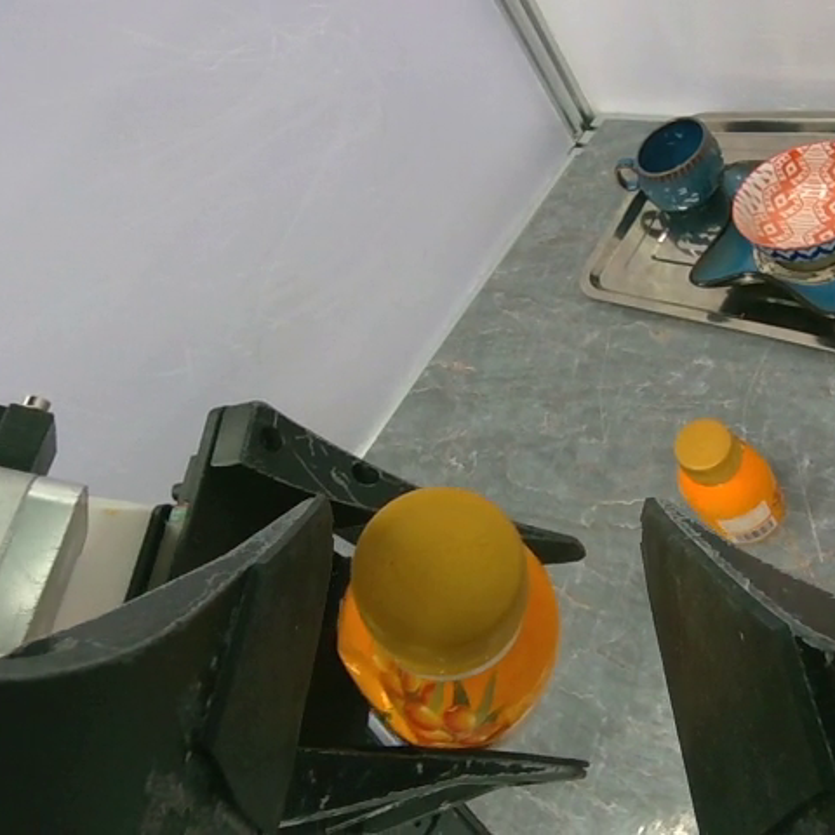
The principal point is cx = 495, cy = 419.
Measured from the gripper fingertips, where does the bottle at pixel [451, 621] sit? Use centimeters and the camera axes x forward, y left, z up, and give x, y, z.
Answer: -0.2, 0.8, -2.3
